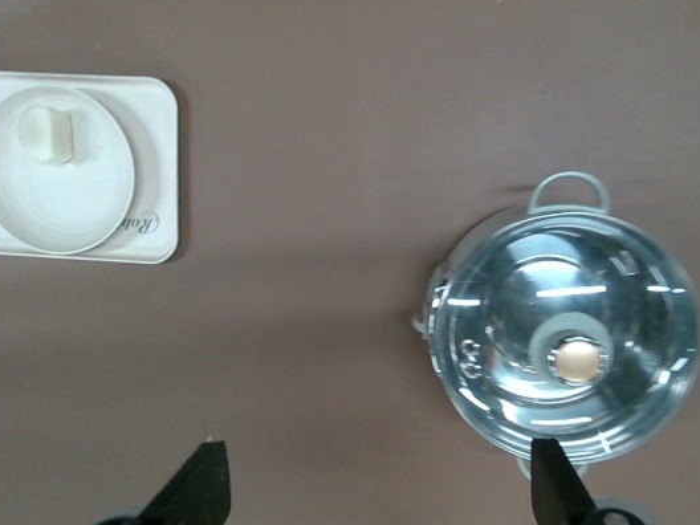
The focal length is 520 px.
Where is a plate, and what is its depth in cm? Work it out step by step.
Position in the image: (64, 207)
Endpoints: (60, 88), (60, 253)
Apparent span = 253 - 88 = 165 px
Actual span: about 20.0 cm
Depth = focal length * actual span / apparent span = 520 * 20.0 / 165 = 63.0 cm
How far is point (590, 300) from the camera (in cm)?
56.8
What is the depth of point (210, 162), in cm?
61.1
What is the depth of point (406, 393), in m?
0.631
